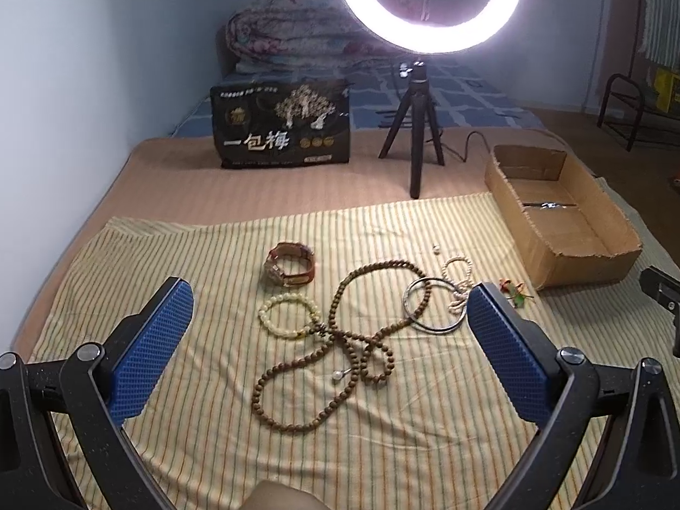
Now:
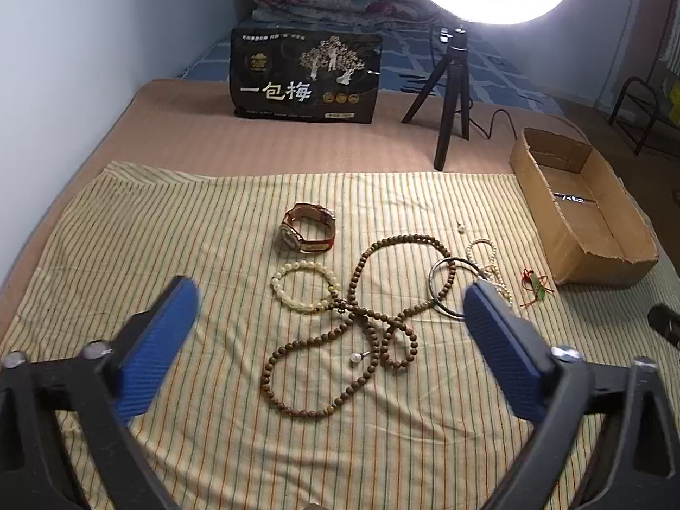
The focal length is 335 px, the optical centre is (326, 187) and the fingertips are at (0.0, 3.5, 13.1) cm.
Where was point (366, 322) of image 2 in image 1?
[345, 343]
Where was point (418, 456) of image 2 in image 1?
[403, 462]
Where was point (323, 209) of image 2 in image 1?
[303, 246]
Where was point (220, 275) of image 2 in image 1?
[213, 310]
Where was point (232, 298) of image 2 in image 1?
[224, 330]
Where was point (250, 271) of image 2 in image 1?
[240, 306]
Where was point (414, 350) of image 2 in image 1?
[391, 365]
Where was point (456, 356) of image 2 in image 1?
[434, 368]
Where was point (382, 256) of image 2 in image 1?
[360, 283]
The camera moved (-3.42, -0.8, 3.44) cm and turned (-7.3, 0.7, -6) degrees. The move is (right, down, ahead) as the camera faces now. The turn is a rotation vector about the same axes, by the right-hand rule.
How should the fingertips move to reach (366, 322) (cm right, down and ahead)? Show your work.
Match in image 1: (345, 343)
Lens distortion: too large to triangulate
Depth by eye ≈ 27.9 cm
Right of the camera ≈ 3.6 cm
Down from the camera ≈ 12.0 cm
From the fingertips = (right, down, depth) - fingertips = (3.6, 12.0, 27.9) - (0.0, 3.5, 13.1) = (3.6, 8.5, 14.8) cm
Between the fingers? no
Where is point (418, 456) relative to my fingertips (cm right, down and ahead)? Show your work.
Match in image 1: (403, 462)
Lens distortion: noticeable, but triangulation still works here
Corrected for the turn = (403, 462) rotated by (7.3, -0.7, 6) degrees = (368, 402)
Parallax in y = 402 - 456 = -54 px
Pixels from centre = 402 - 187 = 215 px
Depth = (focal length × move down - pixels from centre × move ahead) / parallax = (335 × (-0.8) - 215 × 3.44) / (-54) = (-268 - 739.6) / (-54) = -1007.6 / (-54) = 18.7 cm
Right of the camera ≈ 7.0 cm
Down from the camera ≈ 20.5 cm
From the fingertips = (right, down, depth) - fingertips = (7.0, 20.5, 18.7) - (0.0, 3.5, 13.1) = (7.0, 17.0, 5.6) cm
Between the fingers? no
